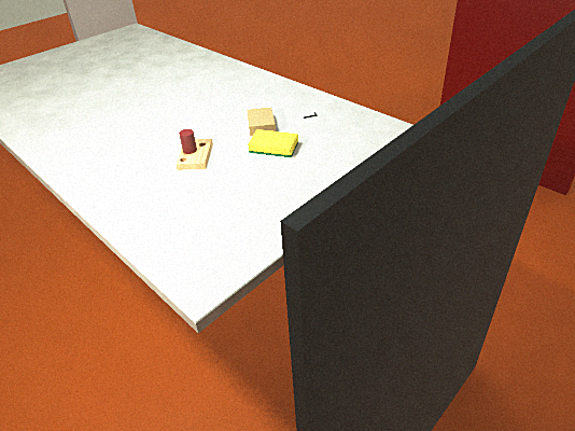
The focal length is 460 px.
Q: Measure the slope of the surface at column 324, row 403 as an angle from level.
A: 90 deg
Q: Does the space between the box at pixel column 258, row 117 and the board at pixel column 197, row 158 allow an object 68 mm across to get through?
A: yes
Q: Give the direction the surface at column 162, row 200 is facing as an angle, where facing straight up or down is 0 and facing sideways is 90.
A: 0 deg
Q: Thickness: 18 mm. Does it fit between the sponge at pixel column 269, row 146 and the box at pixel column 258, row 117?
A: no
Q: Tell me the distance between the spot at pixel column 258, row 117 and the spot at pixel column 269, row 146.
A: 138 mm
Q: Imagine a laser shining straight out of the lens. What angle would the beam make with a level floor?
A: 41 deg
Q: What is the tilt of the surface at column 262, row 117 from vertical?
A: 90 deg
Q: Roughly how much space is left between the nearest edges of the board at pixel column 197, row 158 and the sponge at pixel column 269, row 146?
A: 96 mm
